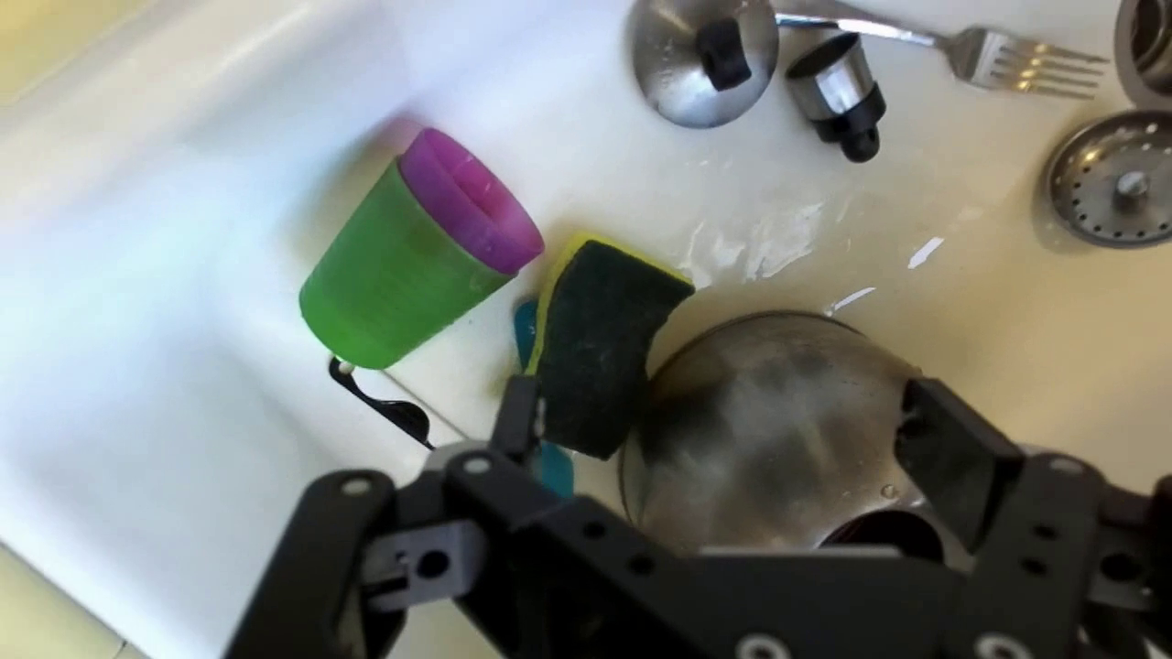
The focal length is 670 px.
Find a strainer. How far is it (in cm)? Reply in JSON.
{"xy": [1112, 178], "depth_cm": 38.0}
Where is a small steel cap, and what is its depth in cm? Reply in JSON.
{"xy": [833, 83], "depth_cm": 33.1}
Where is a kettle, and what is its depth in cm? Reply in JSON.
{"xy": [778, 413], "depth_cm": 33.5}
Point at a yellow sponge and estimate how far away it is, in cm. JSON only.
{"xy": [600, 340], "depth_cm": 35.9}
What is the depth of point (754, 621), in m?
0.073
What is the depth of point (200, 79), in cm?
19.1
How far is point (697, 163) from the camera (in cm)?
36.0
